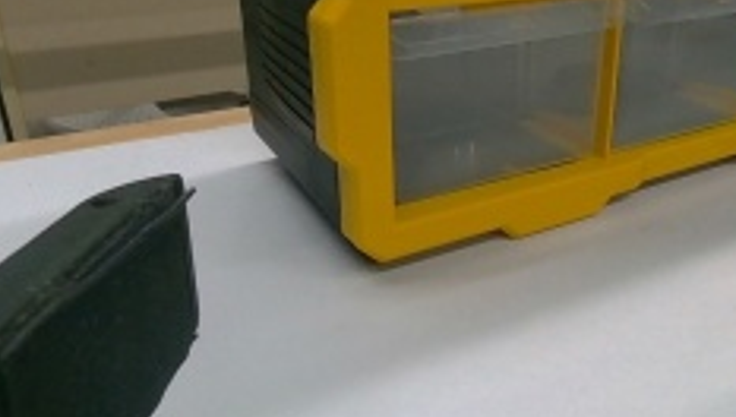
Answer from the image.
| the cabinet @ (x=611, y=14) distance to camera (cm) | 29 |
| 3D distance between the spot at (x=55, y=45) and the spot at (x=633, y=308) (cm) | 134 |
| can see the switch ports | Nope. |
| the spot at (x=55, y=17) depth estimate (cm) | 133 |
